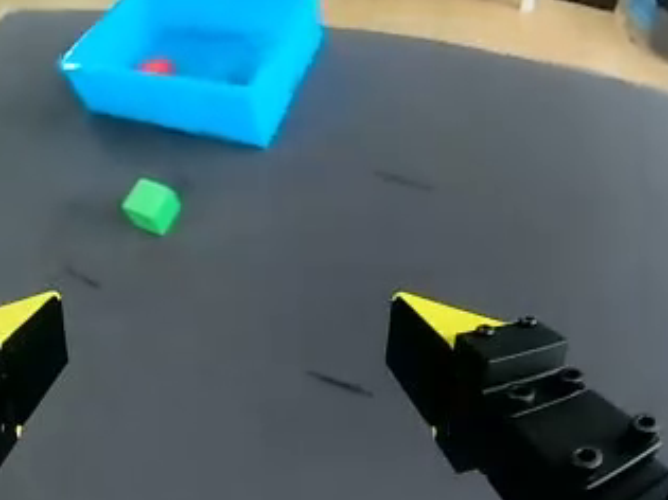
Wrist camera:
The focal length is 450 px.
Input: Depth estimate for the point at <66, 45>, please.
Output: 48.2 centimeters
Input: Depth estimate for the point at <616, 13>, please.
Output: 149.6 centimeters
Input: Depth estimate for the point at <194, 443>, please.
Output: 26.7 centimeters
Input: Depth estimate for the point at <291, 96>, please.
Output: 39.3 centimeters
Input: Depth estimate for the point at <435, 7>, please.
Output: 155.9 centimeters
